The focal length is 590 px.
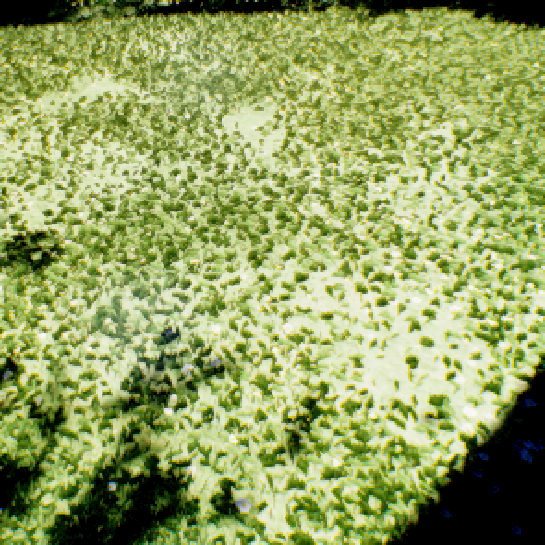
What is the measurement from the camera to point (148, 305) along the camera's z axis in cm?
551

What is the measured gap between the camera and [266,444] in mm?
4427

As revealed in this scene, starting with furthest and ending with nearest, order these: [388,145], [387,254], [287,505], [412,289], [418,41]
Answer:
[418,41]
[388,145]
[387,254]
[412,289]
[287,505]

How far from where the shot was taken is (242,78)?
10.4 m

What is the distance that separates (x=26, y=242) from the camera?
6.24m

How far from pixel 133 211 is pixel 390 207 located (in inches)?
116

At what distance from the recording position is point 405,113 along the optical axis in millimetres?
9284

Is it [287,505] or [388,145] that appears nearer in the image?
[287,505]

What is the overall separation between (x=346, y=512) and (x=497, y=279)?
9.98 ft

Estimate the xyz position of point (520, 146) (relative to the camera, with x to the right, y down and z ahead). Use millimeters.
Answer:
(3264, -1748, 8418)

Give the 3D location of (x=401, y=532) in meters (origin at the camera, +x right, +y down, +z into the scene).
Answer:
(0.73, 1.51, 3.97)

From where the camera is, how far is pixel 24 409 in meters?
4.45

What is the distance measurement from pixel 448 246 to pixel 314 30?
8624 mm

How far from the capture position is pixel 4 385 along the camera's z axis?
4.60 m

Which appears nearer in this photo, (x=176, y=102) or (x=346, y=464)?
(x=346, y=464)

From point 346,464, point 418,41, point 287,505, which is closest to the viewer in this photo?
point 287,505

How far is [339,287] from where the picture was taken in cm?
585

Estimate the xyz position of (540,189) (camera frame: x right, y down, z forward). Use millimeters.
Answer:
(3071, -1034, 7446)

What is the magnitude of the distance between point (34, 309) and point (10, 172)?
3.18 m

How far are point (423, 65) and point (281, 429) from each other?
8915 mm

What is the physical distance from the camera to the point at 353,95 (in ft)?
32.5

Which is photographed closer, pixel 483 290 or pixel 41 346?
pixel 41 346

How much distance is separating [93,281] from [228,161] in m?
2.98
